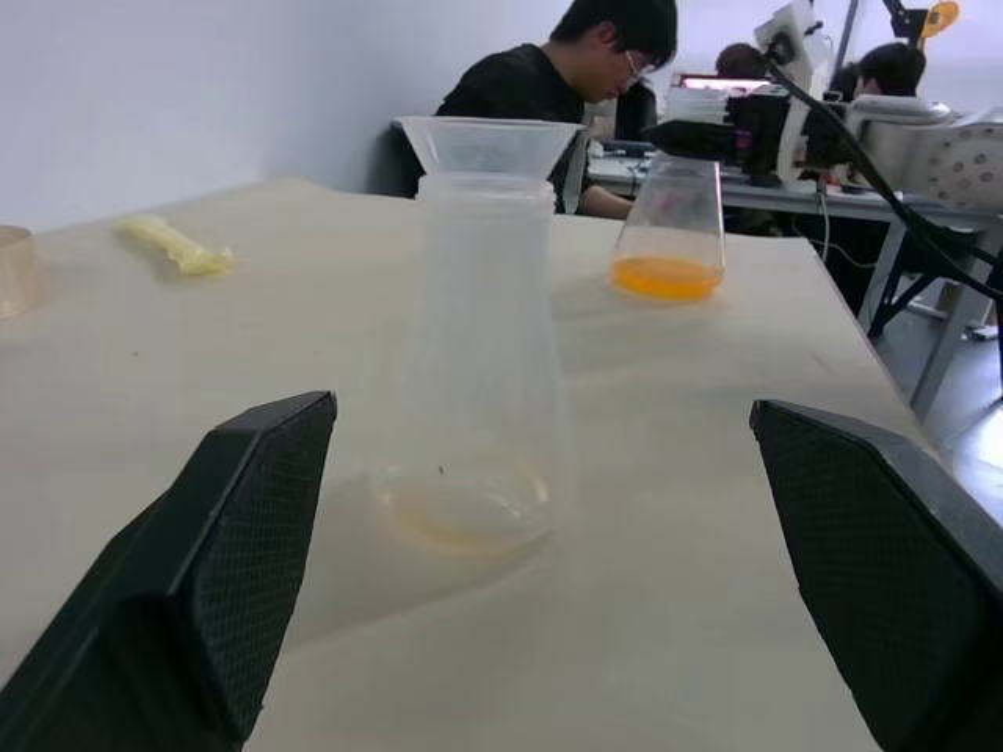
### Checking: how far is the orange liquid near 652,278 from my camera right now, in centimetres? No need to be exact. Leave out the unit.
49

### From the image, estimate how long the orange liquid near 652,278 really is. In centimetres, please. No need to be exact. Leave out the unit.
8

